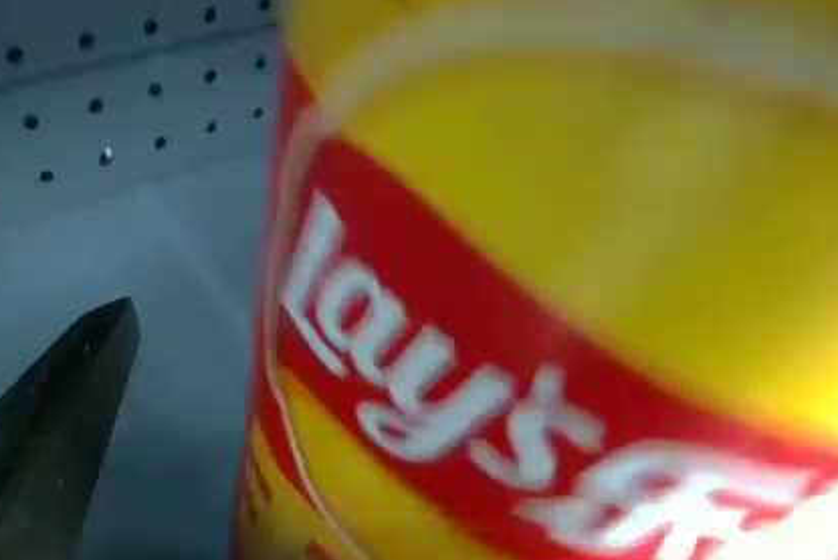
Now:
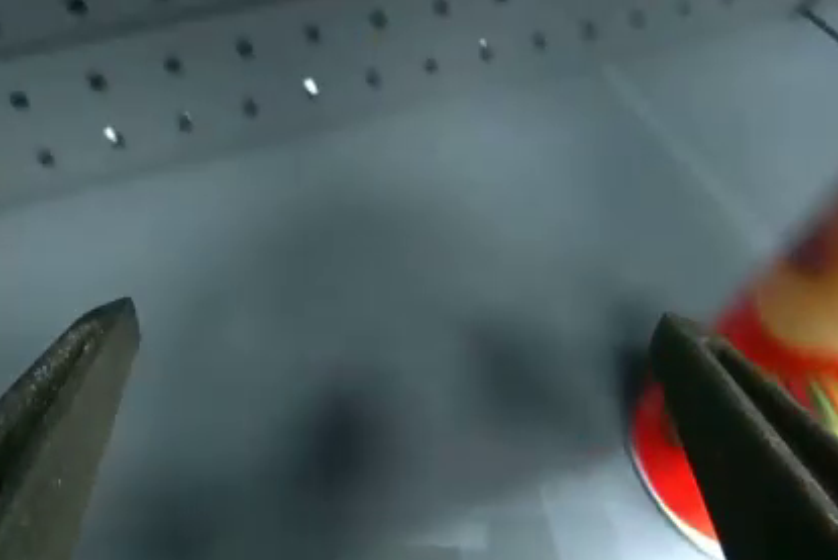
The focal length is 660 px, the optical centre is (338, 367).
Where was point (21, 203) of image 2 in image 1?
out of view
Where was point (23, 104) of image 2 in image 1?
out of view
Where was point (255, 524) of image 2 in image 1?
out of view
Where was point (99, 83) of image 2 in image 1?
out of view
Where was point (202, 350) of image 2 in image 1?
out of view
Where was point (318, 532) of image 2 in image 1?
out of view
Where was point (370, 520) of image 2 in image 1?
out of view
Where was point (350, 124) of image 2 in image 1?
out of view
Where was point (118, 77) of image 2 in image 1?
out of view
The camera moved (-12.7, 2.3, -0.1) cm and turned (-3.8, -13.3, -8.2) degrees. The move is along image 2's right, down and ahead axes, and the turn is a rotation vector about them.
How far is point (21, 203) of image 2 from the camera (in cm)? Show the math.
Same point in image 1: out of view, so can't triangulate
Estimated depth ≈ 22.4 cm
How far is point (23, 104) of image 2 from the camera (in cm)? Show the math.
Same point in image 1: out of view, so can't triangulate
Estimated depth ≈ 21.3 cm
